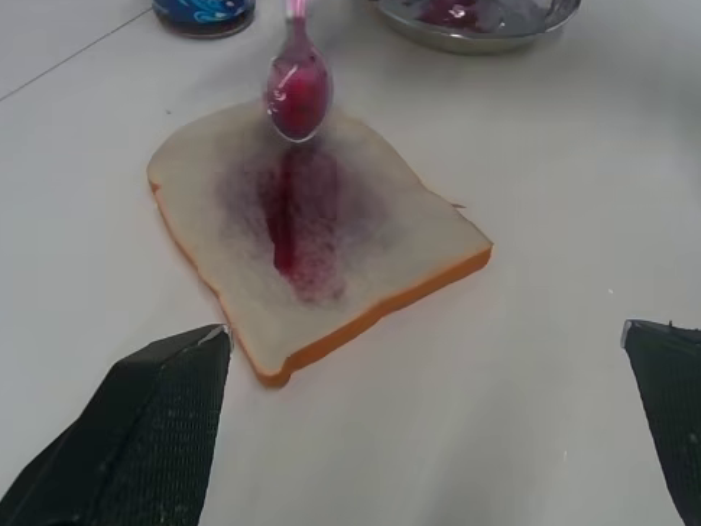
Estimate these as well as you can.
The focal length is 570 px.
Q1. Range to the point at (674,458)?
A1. In camera coordinates, the point at (674,458) has a depth of 8.2 centimeters.

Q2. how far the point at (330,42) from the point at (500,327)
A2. Taking depth into account, the point at (330,42) and the point at (500,327) are 20.8 centimeters apart.

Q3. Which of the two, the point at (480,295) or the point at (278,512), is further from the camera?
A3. In terms of distance to the camera, between the point at (480,295) and the point at (278,512) the larger belongs to the point at (480,295).

